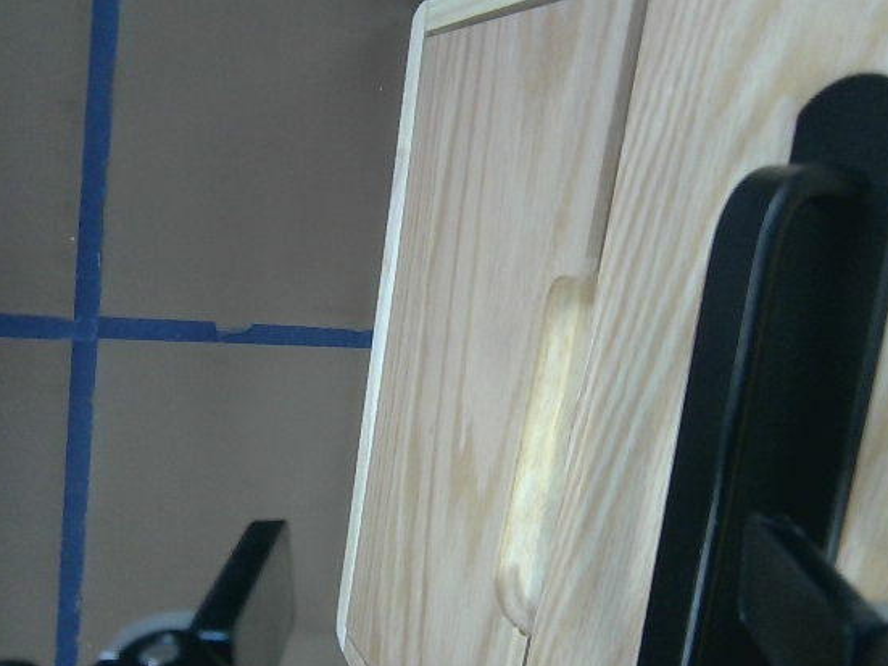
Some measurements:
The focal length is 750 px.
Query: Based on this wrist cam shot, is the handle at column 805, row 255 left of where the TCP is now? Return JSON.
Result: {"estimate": false}
